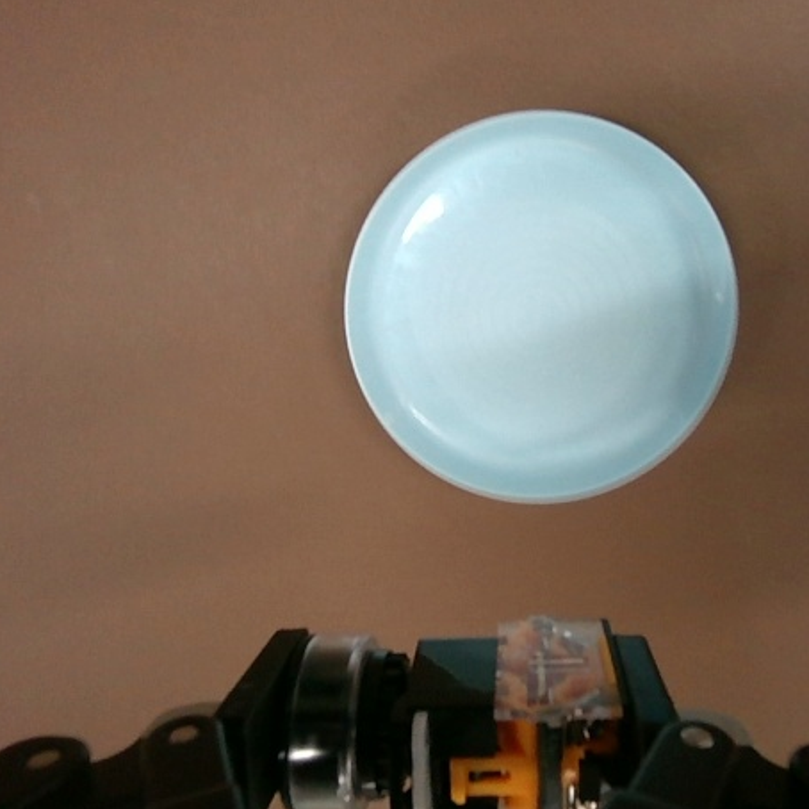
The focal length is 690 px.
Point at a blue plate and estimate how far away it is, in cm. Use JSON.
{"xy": [542, 302], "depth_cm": 33.8}
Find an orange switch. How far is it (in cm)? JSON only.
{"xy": [524, 727], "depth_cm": 12.2}
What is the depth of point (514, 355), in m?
0.346
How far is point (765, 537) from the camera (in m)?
0.389
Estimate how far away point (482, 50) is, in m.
0.306
